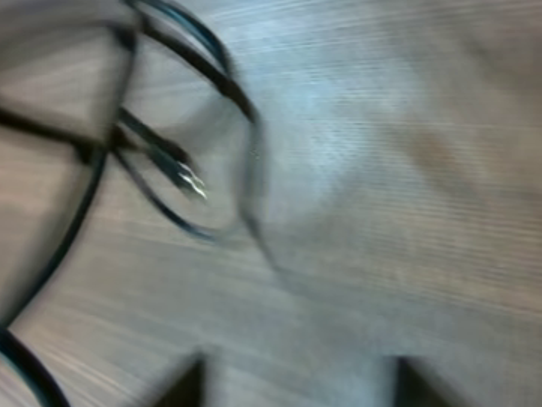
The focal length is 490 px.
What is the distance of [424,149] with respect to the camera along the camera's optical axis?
228 mm

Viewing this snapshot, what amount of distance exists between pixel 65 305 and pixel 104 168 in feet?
0.496

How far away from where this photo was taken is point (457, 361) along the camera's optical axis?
229mm

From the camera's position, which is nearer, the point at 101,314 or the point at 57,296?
the point at 101,314

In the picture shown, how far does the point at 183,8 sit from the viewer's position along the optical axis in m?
0.320

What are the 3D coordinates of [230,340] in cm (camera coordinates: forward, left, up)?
(33.0, 2.6, -9.2)

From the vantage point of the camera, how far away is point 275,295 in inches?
11.78

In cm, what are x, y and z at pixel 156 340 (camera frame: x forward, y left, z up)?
(38.3, 8.7, -10.5)

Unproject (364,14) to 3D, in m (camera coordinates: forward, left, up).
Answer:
(0.239, -0.047, 0.094)

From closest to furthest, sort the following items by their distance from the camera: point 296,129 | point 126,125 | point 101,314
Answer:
point 296,129
point 126,125
point 101,314

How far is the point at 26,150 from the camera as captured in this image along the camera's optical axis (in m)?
0.480

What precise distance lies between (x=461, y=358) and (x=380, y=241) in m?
0.068

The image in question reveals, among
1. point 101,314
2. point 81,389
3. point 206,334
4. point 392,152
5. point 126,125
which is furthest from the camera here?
point 81,389

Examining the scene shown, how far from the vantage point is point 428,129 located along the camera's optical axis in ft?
0.738

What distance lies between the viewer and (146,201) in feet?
1.213

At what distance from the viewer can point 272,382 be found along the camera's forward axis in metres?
0.310

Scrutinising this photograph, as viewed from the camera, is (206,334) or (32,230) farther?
(32,230)

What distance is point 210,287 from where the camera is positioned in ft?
1.102

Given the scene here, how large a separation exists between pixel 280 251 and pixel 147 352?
16.9 centimetres

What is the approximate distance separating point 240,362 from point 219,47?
0.204 meters

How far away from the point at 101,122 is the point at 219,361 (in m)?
0.206

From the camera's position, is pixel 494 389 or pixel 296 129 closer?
pixel 494 389

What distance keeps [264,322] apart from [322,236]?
0.243 feet
